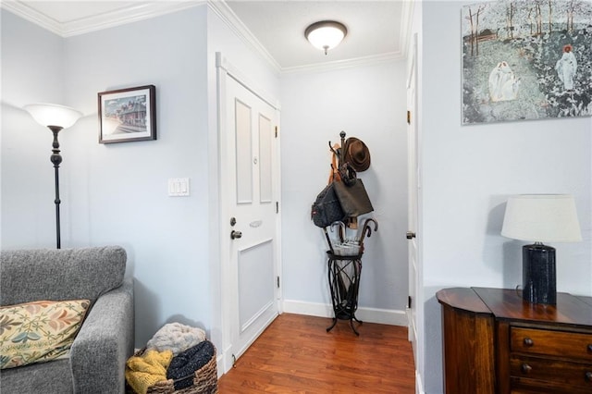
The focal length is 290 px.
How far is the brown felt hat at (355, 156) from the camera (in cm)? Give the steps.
Edges: (356, 137), (356, 172)
Real span ≈ 30.1 cm
Span in pixels = 172 − 137 = 35 px
Depth = focal length × real span ÷ span in pixels = 290 × 30.1 ÷ 35 = 249.4 cm
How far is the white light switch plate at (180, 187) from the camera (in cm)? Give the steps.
Edges: (167, 187), (189, 187)
Real span ≈ 14.1 cm
Span in pixels = 189 − 167 = 22 px
Depth = focal length × real span ÷ span in pixels = 290 × 14.1 ÷ 22 = 185.9 cm
